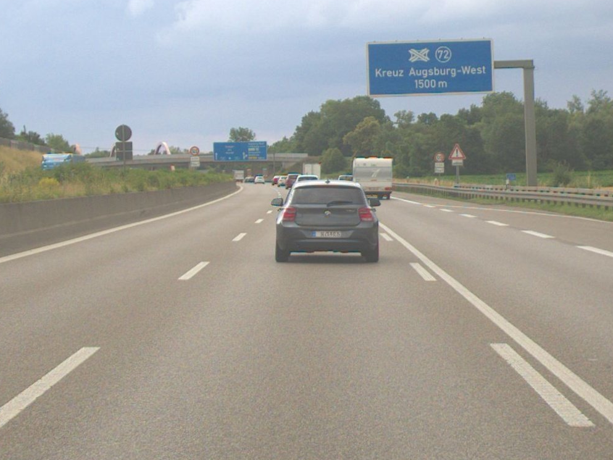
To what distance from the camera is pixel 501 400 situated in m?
14.1

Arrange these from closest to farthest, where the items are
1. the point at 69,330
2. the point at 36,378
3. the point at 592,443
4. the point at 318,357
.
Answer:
the point at 592,443, the point at 36,378, the point at 318,357, the point at 69,330

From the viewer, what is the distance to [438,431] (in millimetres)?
12491

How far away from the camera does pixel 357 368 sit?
16.4 meters

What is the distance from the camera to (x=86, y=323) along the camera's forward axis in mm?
21078

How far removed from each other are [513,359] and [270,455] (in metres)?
6.26

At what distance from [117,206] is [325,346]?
42.1m

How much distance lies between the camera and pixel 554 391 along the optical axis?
579 inches

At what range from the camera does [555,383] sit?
50.2 ft

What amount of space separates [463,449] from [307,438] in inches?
41.2

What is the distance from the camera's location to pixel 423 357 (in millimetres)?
17420

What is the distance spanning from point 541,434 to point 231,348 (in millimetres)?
6288

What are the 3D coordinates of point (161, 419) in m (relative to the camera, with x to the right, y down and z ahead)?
(-0.90, 1.16, 13.12)

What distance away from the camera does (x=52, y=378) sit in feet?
50.9

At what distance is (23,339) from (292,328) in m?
2.64

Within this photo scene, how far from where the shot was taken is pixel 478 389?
49.0 ft

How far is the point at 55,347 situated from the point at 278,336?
2.21 metres

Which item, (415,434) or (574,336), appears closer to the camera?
(415,434)

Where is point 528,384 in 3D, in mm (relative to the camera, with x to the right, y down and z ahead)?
(1594, 1101, 15164)

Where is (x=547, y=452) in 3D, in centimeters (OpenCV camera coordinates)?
(131, 120, 1151)

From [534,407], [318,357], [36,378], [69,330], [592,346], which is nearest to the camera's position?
[534,407]

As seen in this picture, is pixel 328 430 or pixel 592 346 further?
pixel 592 346

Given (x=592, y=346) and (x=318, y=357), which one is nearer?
(x=318, y=357)
